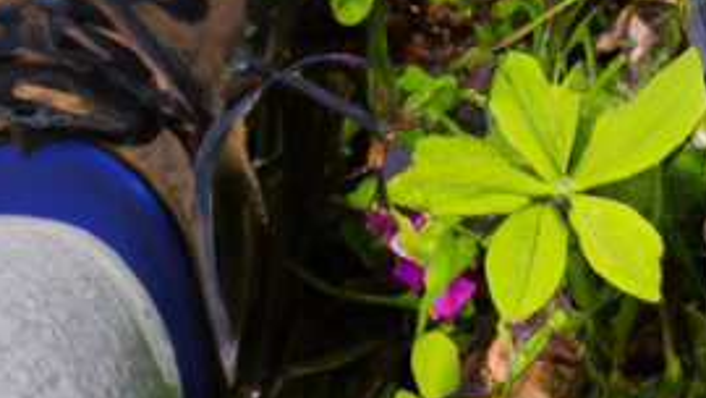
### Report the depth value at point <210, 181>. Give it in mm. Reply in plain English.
The camera sees point <210, 181> at a depth of 515 millimeters.

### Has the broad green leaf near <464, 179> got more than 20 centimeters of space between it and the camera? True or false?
true

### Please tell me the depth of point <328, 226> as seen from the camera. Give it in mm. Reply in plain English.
The estimated depth of point <328, 226> from the camera is 602 millimeters.

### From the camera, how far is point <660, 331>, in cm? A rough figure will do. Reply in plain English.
The range from the camera to point <660, 331> is 58 centimeters.

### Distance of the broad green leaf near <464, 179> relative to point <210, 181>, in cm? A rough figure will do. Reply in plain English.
In the real scene, point <210, 181> and the broad green leaf near <464, 179> are separated by 7 centimeters, point to point.

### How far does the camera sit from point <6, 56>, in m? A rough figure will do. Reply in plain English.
Relative to the camera, point <6, 56> sits at a depth of 0.55 meters.

